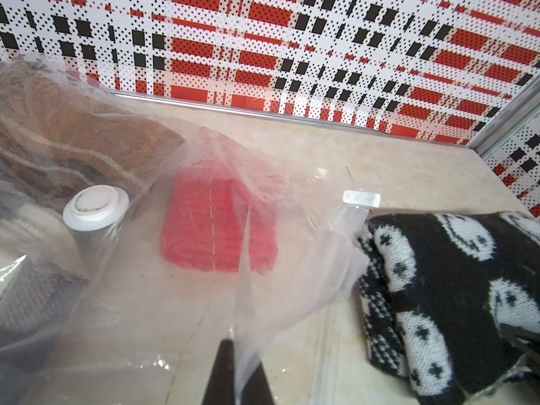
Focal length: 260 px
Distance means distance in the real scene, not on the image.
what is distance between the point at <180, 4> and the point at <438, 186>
529mm
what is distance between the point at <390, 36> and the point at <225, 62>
289mm
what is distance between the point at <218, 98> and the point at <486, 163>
661mm
